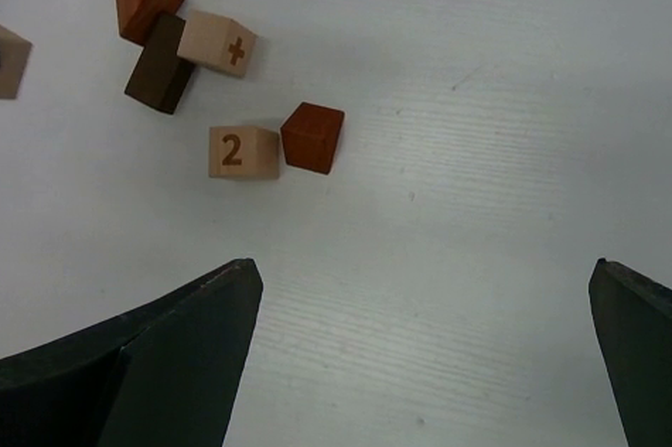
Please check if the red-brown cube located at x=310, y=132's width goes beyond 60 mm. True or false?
false
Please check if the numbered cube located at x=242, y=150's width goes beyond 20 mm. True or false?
true
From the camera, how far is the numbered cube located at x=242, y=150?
318 mm
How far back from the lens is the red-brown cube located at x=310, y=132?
322 mm
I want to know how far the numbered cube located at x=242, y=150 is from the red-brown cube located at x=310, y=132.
40 mm
